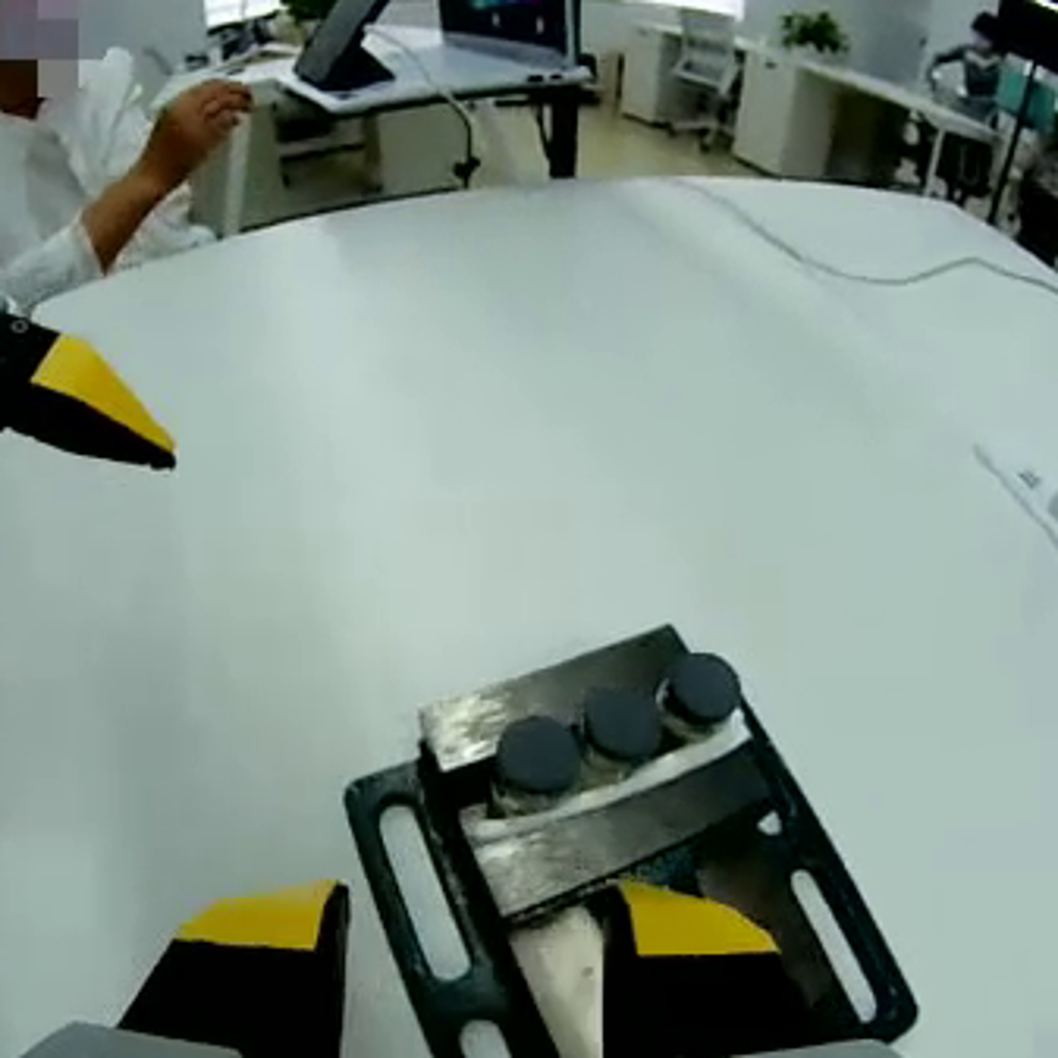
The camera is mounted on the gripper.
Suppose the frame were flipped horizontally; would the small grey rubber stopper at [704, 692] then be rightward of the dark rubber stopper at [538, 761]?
no
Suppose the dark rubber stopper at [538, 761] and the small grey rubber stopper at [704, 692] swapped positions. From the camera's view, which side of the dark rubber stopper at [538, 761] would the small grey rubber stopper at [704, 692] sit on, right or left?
left
